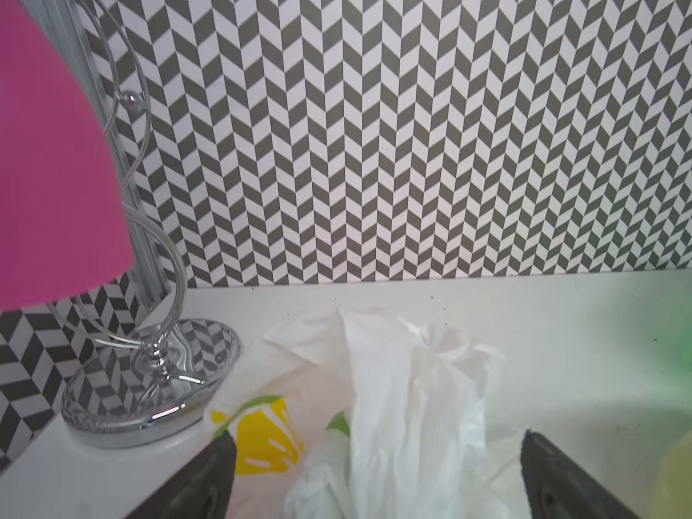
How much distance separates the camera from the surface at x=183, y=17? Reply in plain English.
36.9 cm.
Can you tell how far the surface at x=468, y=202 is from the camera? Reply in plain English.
47.1 cm, roughly.
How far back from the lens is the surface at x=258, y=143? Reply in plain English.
Around 42.2 cm.
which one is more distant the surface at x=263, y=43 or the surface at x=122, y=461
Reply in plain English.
The surface at x=263, y=43, I'd say.
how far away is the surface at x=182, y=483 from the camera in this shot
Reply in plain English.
Somewhere near 6.8 cm.
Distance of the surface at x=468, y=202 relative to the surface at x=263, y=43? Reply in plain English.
Somewhere around 35.5 cm.
